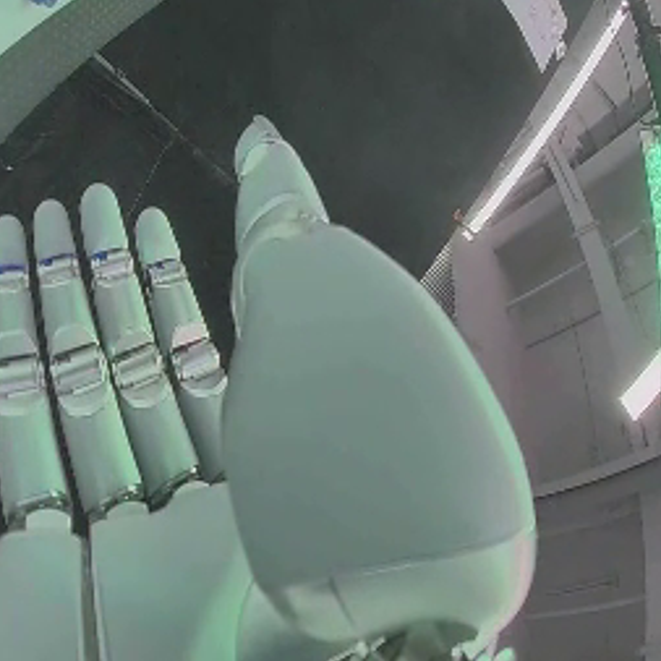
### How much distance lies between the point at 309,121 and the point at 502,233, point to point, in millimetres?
I get 2587 mm.

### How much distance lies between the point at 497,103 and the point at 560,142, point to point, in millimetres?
I get 2211 mm.

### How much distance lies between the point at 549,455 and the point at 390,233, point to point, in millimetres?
I get 2184 mm.

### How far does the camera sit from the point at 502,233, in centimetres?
The camera is 298.3 cm from the point at 502,233.

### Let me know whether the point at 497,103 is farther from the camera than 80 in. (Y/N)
N.

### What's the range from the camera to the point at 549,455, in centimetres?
Looks like 243.2 cm.

